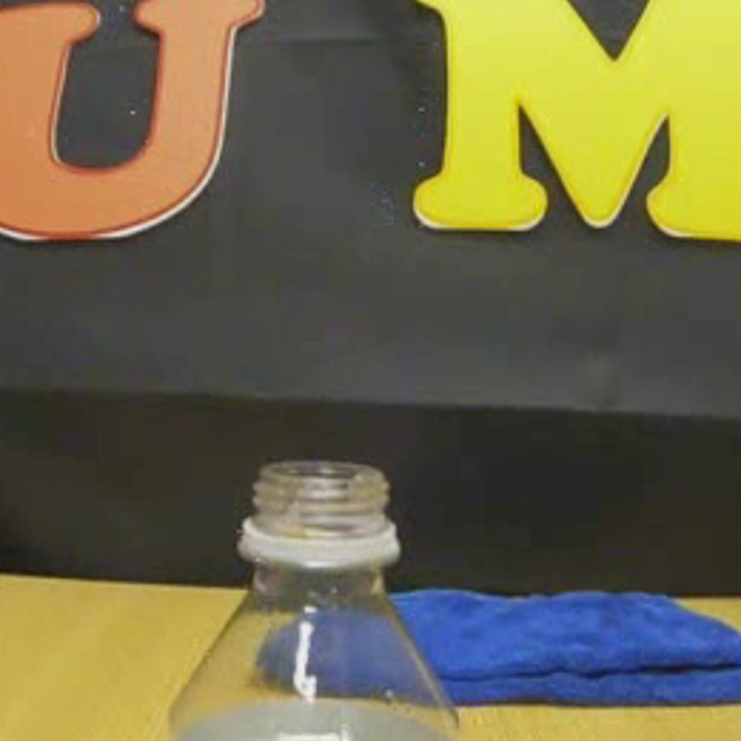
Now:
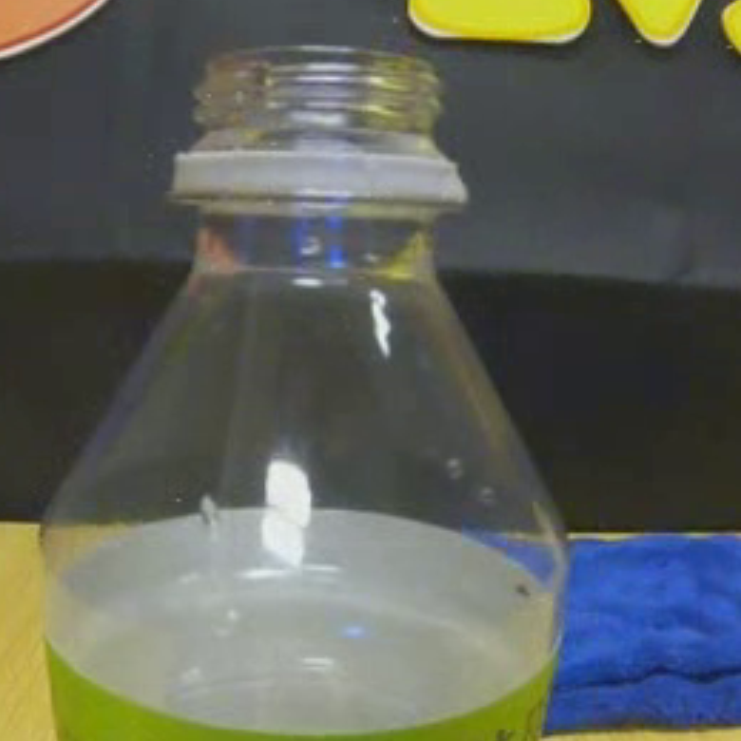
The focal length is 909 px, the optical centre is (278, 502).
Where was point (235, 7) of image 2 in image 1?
[290, 205]
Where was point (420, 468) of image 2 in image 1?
moved
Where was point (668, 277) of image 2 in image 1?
[600, 403]
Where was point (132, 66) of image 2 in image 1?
[219, 248]
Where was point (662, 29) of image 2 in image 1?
[600, 214]
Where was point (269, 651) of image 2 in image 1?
moved
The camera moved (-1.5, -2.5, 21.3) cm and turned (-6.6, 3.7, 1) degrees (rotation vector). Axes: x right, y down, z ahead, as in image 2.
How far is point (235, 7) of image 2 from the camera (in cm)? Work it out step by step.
Match in image 1: (290, 205)
Lens distortion: too large to triangulate
Depth by eye ≈ 46.5 cm
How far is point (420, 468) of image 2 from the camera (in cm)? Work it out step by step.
Match in image 1: it moved, so can't triangulate
Depth by eye ≈ 8.7 cm
